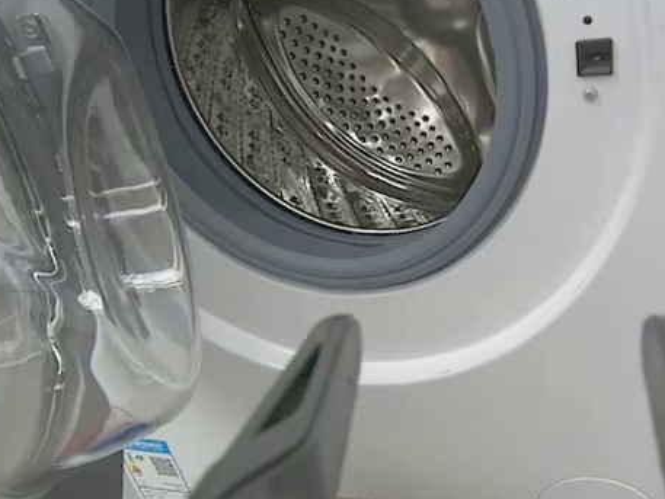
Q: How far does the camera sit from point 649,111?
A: Around 415 millimeters.
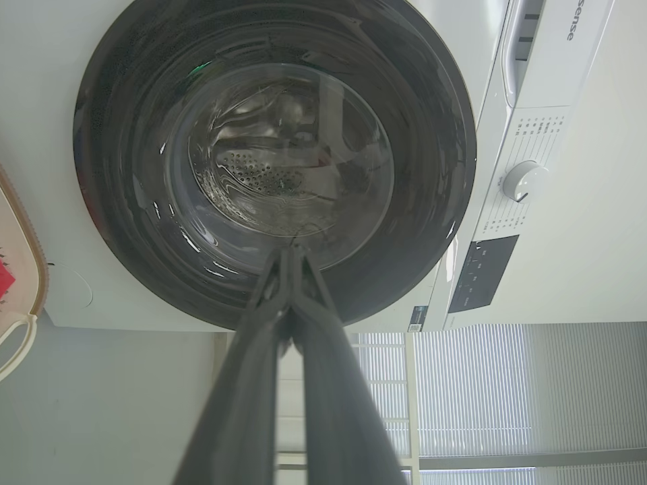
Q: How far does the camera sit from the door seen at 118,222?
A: Around 427 millimeters.
